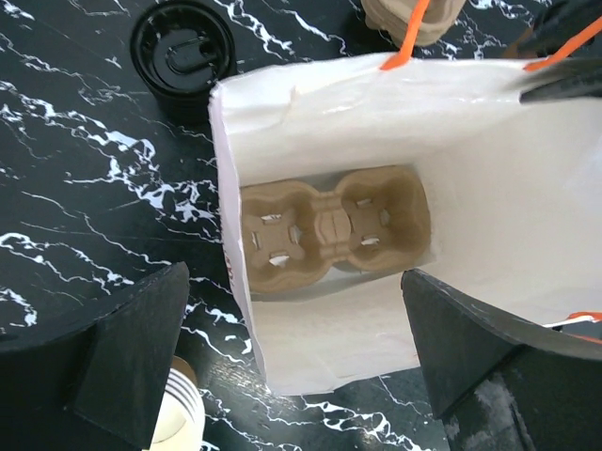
> What distance separates the spot at x=83, y=101 from the camera?
Depth: 37 centimeters.
> From this vantage point, how far off is the spot at x=108, y=39?
38 centimeters from the camera.
> Which of the spot at x=157, y=367 or the spot at x=511, y=61 is the shorter distance from the camera?
The spot at x=157, y=367, I think.
> Distance of the spot at x=171, y=398 from camera < 47 centimeters?
yep
> What is the depth value of the spot at x=98, y=378?
Approximately 8 centimeters.
> Tell me how far into the scene the spot at x=150, y=222 sits, measured from the camera.
Looks like 38 centimeters.
> Please compute the straight-line distance between the spot at x=171, y=398 and the spot at x=83, y=101.
It comes to 31 centimeters.
